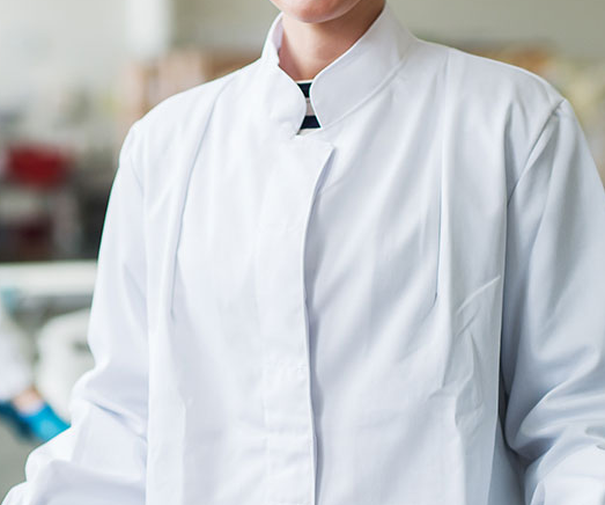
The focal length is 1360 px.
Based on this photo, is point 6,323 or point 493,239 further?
point 6,323

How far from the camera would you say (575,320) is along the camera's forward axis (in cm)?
116

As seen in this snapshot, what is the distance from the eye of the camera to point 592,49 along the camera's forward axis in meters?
10.8

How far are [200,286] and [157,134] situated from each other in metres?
0.17

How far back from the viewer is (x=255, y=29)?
10798 millimetres

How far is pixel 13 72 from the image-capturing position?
10.4 m

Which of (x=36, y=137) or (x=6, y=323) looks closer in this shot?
(x=6, y=323)

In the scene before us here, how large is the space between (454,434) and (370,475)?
0.08 meters

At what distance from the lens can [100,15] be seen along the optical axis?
10.6 metres

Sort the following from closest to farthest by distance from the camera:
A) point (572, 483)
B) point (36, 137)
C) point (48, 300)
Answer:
point (572, 483)
point (48, 300)
point (36, 137)

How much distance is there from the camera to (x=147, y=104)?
29.5 ft

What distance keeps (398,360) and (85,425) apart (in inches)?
13.0

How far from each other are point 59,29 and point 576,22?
160 inches

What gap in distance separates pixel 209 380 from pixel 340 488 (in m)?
0.15

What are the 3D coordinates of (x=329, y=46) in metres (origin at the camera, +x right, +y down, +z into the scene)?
(0.02, -0.19, 1.24)

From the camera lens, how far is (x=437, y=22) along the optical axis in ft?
35.0

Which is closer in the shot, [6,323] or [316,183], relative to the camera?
[316,183]

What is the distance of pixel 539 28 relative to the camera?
35.5 ft

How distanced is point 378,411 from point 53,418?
4.23ft

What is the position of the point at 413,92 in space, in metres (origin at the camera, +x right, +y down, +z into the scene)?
(0.10, -0.14, 1.22)

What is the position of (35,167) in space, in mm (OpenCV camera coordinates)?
(-1854, -590, 9301)

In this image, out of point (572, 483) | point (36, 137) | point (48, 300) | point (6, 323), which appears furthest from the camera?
point (36, 137)

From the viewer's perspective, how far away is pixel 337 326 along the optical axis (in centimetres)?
117
